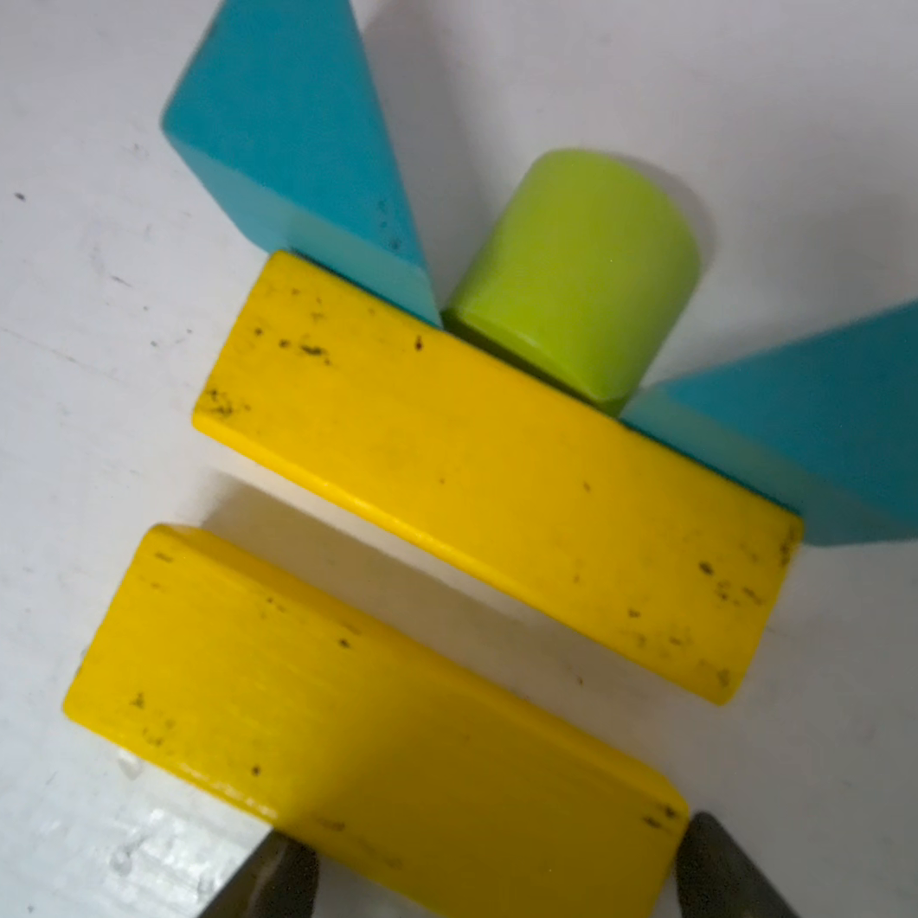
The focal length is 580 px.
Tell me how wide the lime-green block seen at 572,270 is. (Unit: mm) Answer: roughly 33 mm
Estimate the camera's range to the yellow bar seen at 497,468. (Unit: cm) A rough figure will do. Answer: 9 cm, roughly.
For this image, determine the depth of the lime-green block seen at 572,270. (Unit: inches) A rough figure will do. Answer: Around 3 in.
